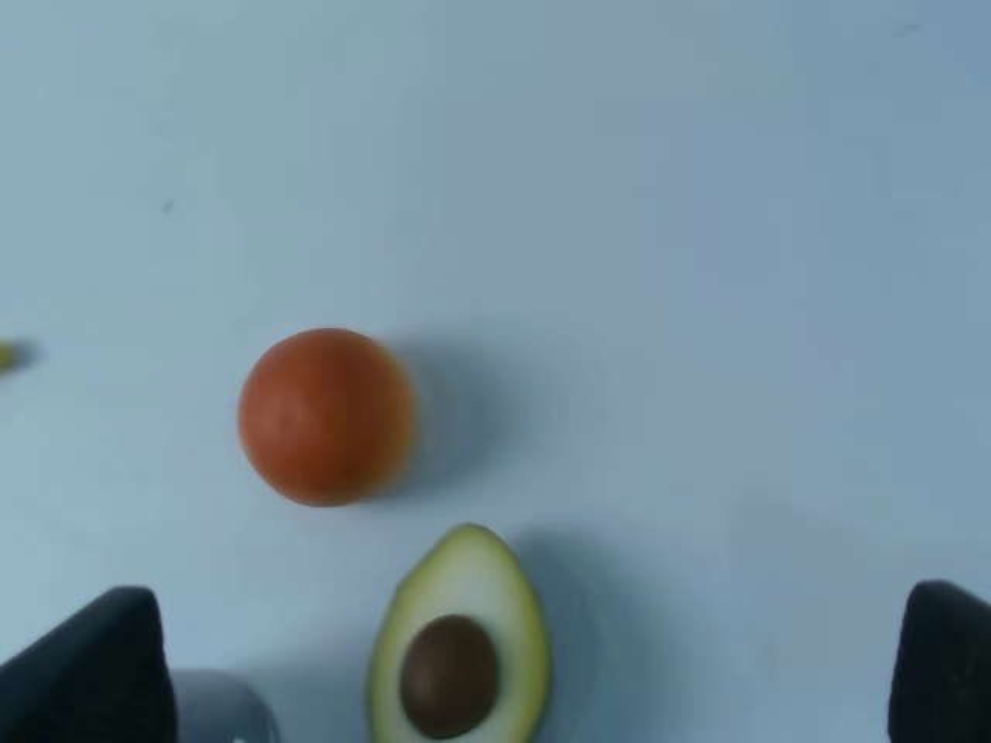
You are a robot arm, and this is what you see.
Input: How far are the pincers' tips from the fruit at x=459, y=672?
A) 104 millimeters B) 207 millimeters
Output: B
